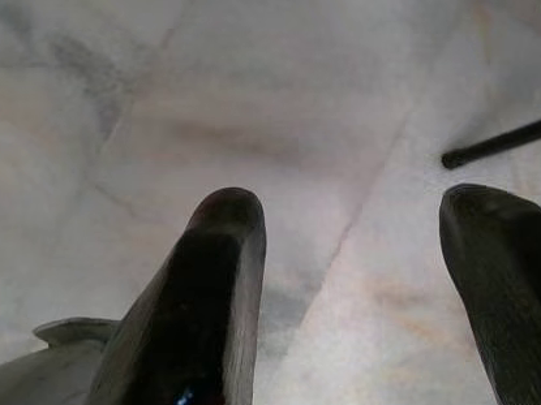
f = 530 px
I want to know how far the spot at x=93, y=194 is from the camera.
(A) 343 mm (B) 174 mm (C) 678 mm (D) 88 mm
C
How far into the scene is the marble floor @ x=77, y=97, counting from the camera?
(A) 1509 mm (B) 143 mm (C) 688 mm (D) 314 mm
C
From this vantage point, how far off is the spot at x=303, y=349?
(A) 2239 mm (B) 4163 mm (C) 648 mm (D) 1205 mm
C
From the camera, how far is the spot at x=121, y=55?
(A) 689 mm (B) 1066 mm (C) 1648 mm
A
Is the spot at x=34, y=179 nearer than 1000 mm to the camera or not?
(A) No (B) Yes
B
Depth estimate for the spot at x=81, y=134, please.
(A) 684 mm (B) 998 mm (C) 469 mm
A
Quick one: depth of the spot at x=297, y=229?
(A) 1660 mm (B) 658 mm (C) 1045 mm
B
